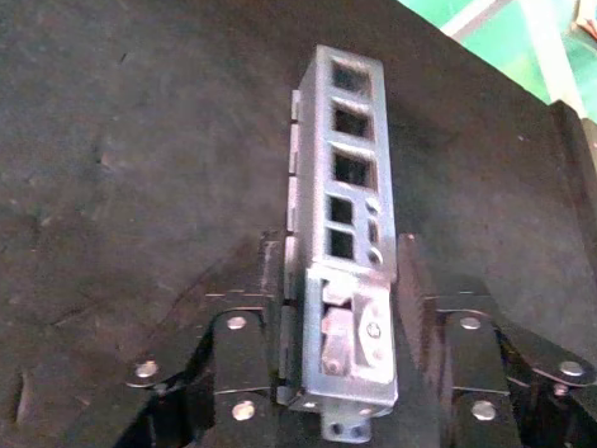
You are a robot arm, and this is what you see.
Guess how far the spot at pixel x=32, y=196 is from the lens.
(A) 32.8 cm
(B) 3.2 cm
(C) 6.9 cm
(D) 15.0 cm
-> D
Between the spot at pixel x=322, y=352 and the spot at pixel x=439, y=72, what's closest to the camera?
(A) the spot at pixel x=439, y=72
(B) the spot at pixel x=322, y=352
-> B
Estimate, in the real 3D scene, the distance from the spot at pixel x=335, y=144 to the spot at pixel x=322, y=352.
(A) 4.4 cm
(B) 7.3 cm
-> B
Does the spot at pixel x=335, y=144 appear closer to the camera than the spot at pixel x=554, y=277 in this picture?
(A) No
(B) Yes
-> B
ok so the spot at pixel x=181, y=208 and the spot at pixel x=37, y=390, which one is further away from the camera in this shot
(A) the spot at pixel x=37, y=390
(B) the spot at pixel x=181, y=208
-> B
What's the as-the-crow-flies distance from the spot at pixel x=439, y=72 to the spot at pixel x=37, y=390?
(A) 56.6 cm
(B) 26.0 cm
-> B
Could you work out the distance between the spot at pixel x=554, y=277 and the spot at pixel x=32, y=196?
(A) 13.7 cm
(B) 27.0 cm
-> B
